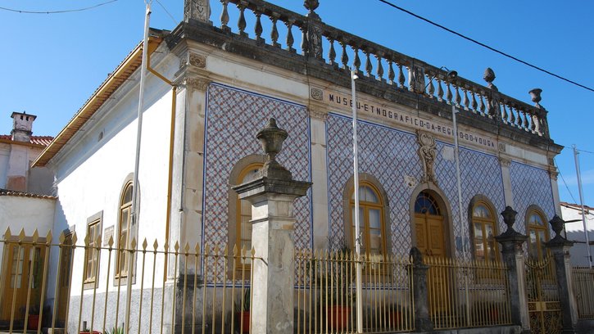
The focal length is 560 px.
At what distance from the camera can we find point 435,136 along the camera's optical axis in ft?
44.5

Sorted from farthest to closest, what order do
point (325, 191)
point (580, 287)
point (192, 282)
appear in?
point (580, 287) > point (325, 191) > point (192, 282)

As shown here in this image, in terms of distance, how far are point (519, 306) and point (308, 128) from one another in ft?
17.5

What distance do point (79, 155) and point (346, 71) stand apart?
25.6 ft

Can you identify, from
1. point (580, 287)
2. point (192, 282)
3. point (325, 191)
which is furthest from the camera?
point (580, 287)

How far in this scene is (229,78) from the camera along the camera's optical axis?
10.1 metres

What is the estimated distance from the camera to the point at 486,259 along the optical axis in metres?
13.7

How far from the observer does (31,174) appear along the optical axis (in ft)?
66.2

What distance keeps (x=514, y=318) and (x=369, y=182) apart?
152 inches

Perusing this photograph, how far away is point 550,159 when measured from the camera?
55.7ft

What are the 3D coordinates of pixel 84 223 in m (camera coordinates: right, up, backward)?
(-5.12, -1.35, -13.55)

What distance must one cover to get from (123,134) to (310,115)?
4.01 meters

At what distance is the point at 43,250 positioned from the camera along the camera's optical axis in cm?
1559

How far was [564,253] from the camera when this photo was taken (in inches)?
494

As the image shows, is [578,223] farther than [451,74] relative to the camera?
Yes

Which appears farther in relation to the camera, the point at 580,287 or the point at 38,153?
the point at 38,153

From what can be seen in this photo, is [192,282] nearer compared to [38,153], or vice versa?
[192,282]

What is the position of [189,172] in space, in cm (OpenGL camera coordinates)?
(-175, -9, -918)

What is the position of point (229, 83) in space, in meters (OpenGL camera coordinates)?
(-1.21, 1.51, -10.12)

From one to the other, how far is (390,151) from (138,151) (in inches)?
226

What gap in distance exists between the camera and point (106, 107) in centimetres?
1270

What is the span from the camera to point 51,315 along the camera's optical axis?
1445cm

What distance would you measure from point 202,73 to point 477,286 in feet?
24.1
